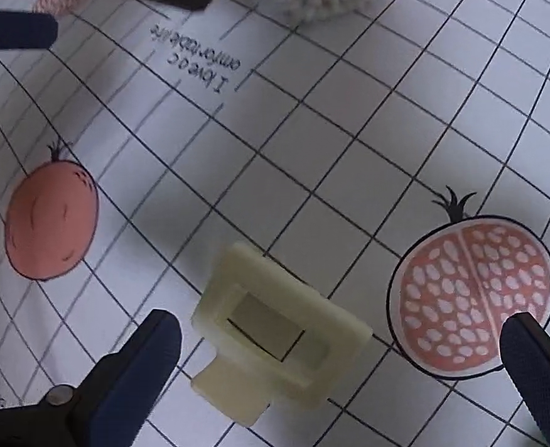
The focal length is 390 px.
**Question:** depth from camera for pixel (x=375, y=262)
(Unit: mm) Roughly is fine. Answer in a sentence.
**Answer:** The distance between the lens and pixel (x=375, y=262) is 138 millimeters.

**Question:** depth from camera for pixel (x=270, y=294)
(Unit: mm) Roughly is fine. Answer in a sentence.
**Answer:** The distance between the lens and pixel (x=270, y=294) is 119 millimeters.

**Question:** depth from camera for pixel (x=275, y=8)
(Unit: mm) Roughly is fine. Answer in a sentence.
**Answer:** The distance between the lens and pixel (x=275, y=8) is 173 millimeters.

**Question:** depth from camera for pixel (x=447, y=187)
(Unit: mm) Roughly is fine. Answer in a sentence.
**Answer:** The distance between the lens and pixel (x=447, y=187) is 139 millimeters.

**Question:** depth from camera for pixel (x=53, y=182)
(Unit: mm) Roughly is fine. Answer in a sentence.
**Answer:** The distance between the lens and pixel (x=53, y=182) is 175 millimeters.

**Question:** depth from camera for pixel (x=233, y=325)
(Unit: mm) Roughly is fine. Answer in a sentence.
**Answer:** The distance between the lens and pixel (x=233, y=325) is 142 millimeters.

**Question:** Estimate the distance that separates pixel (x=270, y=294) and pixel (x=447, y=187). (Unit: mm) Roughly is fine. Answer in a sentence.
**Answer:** Measured in 3D, the distance from pixel (x=270, y=294) to pixel (x=447, y=187) is 80 millimeters.

